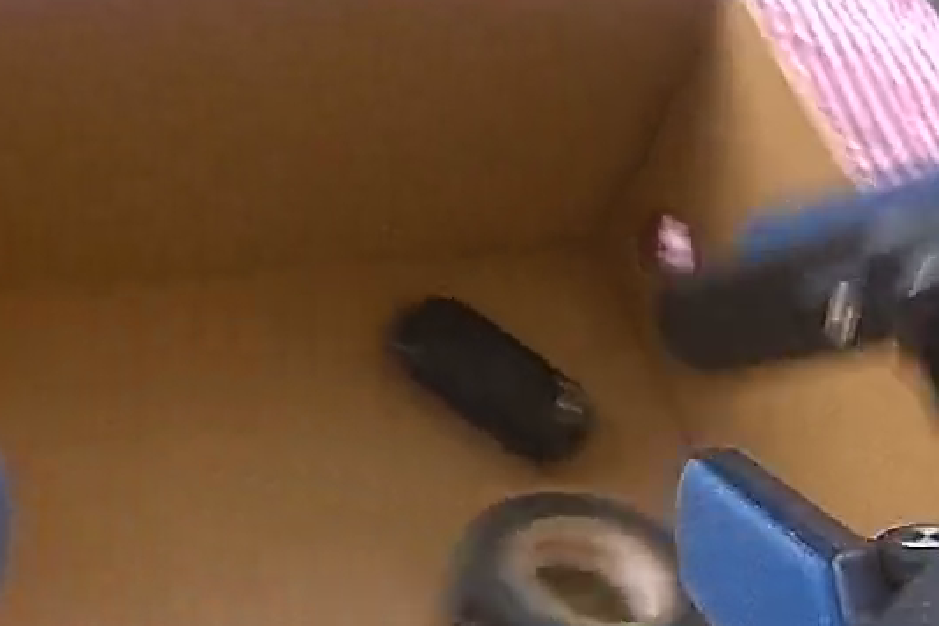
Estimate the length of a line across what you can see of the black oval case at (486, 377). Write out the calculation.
Real size ~ 6.2 cm
Endpoints: (395, 311), (582, 446)
Size in pixels = sqrt((582 - 395)**2 + (446 - 311)**2) = 231 px
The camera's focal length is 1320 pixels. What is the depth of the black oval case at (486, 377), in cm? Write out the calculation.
Distance = focal length * real size / size in pixels = 1320 * 6.2 / 231 = 35.4 cm
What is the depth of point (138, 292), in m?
0.361
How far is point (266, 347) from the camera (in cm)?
35.5
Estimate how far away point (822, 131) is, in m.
0.300
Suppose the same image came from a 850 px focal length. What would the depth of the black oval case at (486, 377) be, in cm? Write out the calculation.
Distance = focal length * real size / size in pixels = 850 * 6.2 / 231 = 22.8 cm
